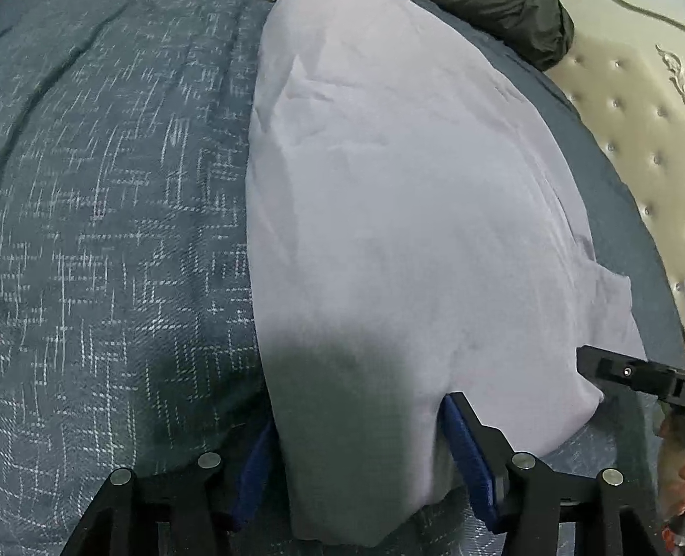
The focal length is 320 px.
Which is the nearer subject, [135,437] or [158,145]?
[135,437]

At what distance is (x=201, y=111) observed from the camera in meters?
0.14

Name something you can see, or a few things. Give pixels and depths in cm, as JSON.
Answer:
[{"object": "blue quilted bed", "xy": [102, 247], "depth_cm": 10.1}, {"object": "folded pale-grey garment", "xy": [406, 225], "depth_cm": 13.6}]

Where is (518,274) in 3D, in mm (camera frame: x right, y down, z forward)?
(92, -4, 155)

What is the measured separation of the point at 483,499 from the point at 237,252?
120 mm

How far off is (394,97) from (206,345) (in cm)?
16.7

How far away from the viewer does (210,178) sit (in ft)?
0.43

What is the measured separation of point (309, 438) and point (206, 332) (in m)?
0.05

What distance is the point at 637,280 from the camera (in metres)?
0.36

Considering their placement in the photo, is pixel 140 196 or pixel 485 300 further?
pixel 485 300

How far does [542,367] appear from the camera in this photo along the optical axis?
146mm

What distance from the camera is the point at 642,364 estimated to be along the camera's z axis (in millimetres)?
135

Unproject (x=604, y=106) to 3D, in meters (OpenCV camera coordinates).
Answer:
(0.666, -0.489, 0.574)

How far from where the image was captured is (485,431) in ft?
0.28

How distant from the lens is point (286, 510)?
93 mm

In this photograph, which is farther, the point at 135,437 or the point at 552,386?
the point at 552,386

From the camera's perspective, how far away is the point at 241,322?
0.391ft

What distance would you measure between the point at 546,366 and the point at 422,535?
10.8 centimetres
